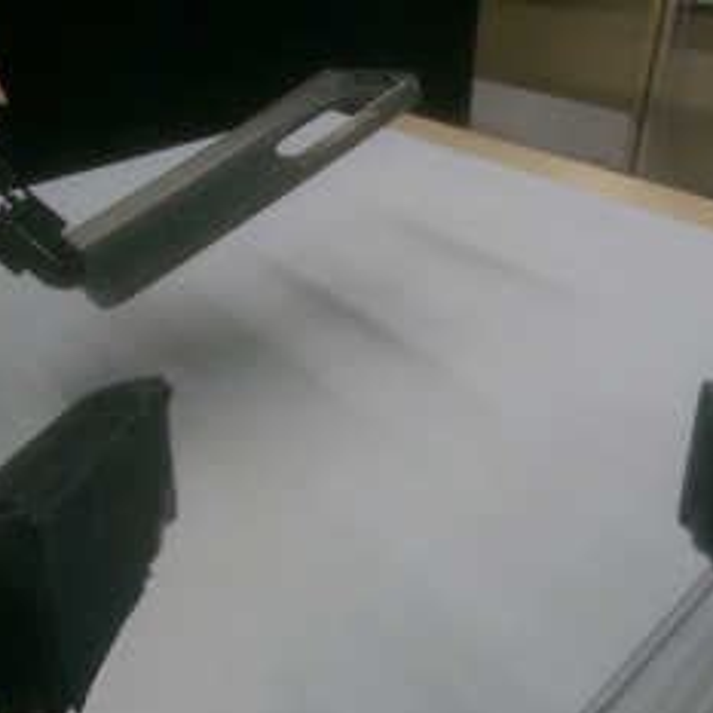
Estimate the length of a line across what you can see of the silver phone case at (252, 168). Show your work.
Actual span ≈ 16.4 cm
Edges: (84, 273), (409, 71)
Apparent span = √((409 - 84)² + (273 - 71)²) = 383 px
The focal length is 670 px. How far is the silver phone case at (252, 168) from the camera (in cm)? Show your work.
Distance from the camera = focal length · actual span / apparent span = 670 · 16.4 / 383 = 28.7 cm
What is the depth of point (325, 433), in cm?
28.4
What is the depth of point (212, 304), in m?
0.372
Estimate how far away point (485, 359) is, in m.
0.323
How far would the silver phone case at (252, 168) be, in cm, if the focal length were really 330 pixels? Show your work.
Distance from the camera = focal length · actual span / apparent span = 330 · 16.4 / 383 = 14.1 cm
